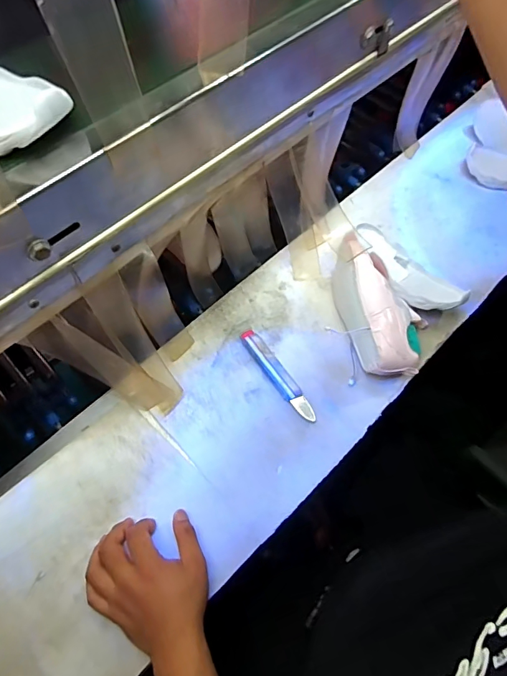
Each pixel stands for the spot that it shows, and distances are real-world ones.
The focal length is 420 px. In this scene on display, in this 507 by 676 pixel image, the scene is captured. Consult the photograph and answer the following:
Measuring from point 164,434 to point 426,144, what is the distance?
72.7 centimetres

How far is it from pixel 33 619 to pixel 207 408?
12.38 inches

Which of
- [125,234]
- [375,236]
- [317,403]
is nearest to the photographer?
[125,234]

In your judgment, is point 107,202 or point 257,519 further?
point 257,519

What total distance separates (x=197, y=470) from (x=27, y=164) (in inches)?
15.75

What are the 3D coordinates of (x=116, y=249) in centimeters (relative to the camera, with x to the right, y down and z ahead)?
(-14.7, -9.4, 45.1)

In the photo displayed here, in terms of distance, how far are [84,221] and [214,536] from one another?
39.5 centimetres

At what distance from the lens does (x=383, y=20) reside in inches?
20.91

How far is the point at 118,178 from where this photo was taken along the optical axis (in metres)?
0.40

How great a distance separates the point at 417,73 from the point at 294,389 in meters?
0.55

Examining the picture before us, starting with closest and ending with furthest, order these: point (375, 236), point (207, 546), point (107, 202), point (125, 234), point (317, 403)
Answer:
point (107, 202)
point (125, 234)
point (207, 546)
point (317, 403)
point (375, 236)

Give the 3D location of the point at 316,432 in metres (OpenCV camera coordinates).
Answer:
(0.085, 0.130, 0.576)

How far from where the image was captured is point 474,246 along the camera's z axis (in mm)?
737

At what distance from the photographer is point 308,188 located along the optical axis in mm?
633

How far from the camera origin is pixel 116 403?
60.4 centimetres

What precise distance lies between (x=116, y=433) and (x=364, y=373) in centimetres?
36.0

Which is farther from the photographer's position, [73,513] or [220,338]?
[220,338]

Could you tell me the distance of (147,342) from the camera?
55.8 cm

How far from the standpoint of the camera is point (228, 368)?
2.056 feet

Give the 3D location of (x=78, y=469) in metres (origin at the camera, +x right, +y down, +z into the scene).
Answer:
(-0.232, 0.175, 0.561)

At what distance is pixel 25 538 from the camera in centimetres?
52.3

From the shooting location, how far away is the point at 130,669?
458 mm

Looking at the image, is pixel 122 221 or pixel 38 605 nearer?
pixel 122 221
